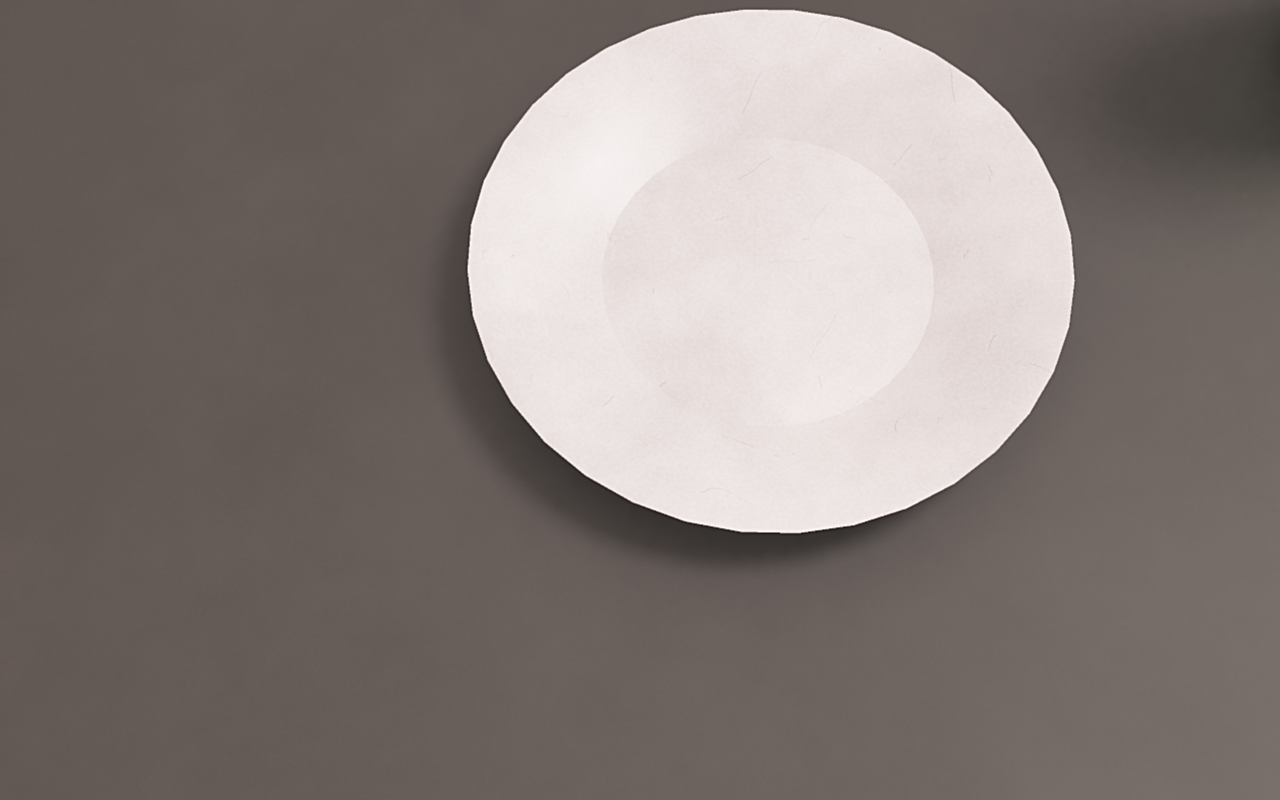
Depth to the plate at (771,271), please. Tell me briefly.
It's roughly 496 mm from the lens.
What's the range from the camera to point (942,117)? Tell me briefly.
Estimated at 506 mm.
In the actual world, the plate at (771,271) is how far from point (775,119)? Tell me briefly.
Looks like 48 mm.
Say whether point (219,447) is located less than 900 mm from the camera that shot this. True or false?
True.
How far apart, point to point, are point (942,117) and point (219,447)? Tell me briefly.
~217 mm
Which is the far one, point (462,726) or point (775,119)? Tell me briefly.
It would be point (775,119).
How far is point (375,84) away from point (155,490)? Tell me briefly.
Roughly 137 mm in a straight line.
